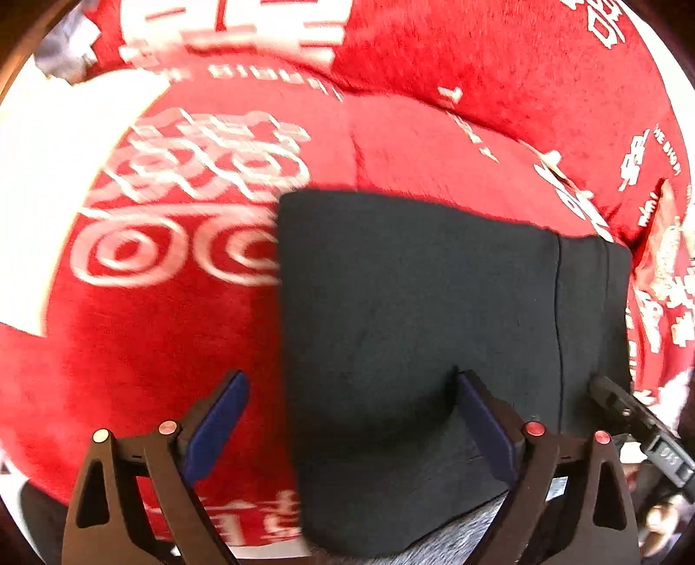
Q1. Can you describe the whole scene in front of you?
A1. A dark, folded piece of cloth, possibly clothing, lies on red fabric printed with white patterns and lettering. My gripper's fingers, with dark blue pads, reach in from the bottom of the view. Part of another dark mechanical device shows at the right edge.

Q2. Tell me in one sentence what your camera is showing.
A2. My camera shows a folded black cloth item on top of red fabric with white designs, with my gripper's fingers at the bottom.

Q3. Is the red blanket at pixel column 164, row 330 out past 7 cm from the camera? Answer in JSON.
A3. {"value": true}

Q4. How far is the black pants at pixel column 425, row 313 from me, looking through this camera? Report lengths in centimeters. Answer in JSON.
A4. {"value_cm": 11.9}

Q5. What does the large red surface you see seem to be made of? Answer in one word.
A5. Fabric

Q6. Let me know the depth of point column 384, row 79. Report lengths in centimeters. Answer in JSON.
A6. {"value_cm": 30.3}

Q7. camera to point column 206, row 330 longer than camera to point column 463, row 503? Answer in JSON.
A7. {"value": true}

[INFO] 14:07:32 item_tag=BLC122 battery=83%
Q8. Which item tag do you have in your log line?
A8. The item tag in the log line is BLC122.

